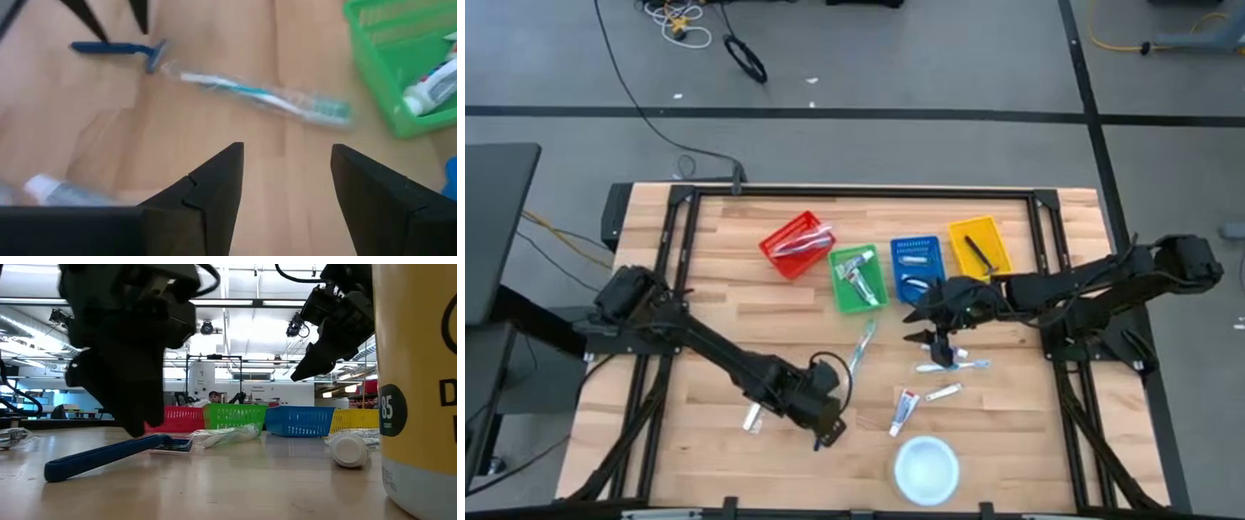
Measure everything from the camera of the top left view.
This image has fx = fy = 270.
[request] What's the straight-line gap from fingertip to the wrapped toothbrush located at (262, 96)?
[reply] 12.6 centimeters, roughly.
